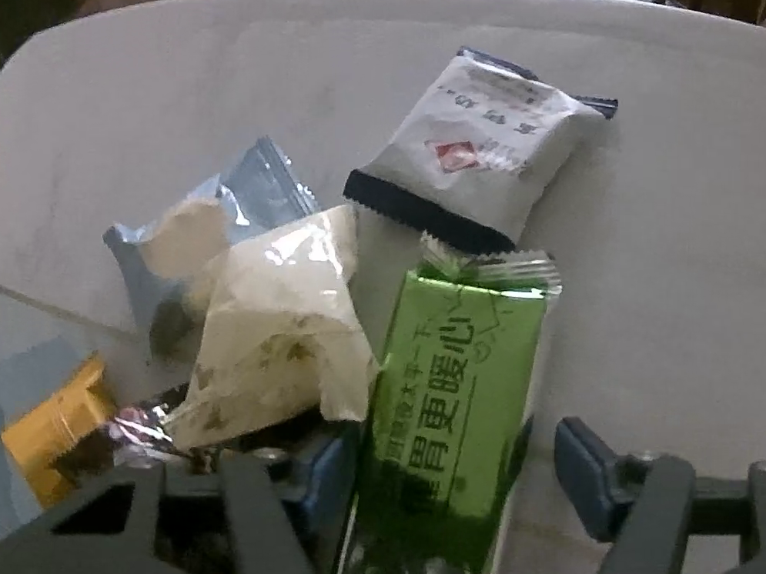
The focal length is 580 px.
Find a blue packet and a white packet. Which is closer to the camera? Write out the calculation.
Blue packet: at (259, 195), depth: about 21.3 cm
White packet: at (284, 344), depth: about 15.2 cm
Comparison: 15.2 < 21.3
Answer: white packet
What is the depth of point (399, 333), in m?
0.152
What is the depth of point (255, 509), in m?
0.076
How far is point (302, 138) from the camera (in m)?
0.225
